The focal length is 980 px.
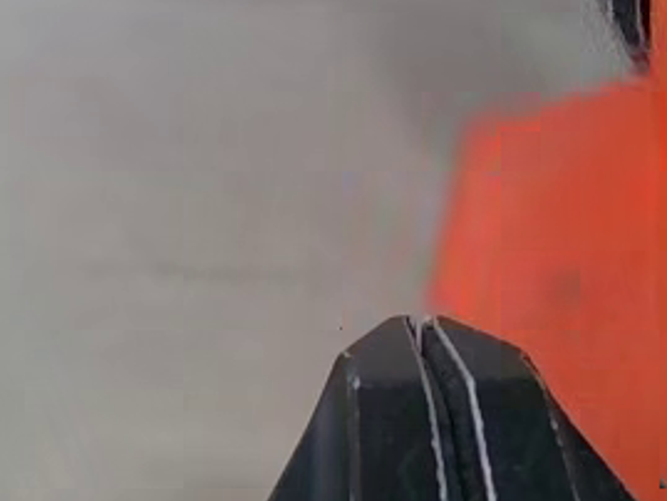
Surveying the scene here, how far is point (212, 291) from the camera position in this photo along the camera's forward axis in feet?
0.550

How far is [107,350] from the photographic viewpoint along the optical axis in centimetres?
15.8

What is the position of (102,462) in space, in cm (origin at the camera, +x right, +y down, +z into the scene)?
(-3.4, 3.1, 14.3)

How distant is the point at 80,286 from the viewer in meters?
0.167

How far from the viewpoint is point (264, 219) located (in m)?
0.180

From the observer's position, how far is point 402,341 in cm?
8.2

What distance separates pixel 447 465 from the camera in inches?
2.64

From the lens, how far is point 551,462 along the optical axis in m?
0.068

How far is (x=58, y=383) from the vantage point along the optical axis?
15.3cm

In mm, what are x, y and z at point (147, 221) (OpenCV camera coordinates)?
(-34, -5, 179)

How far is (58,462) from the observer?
0.467 ft
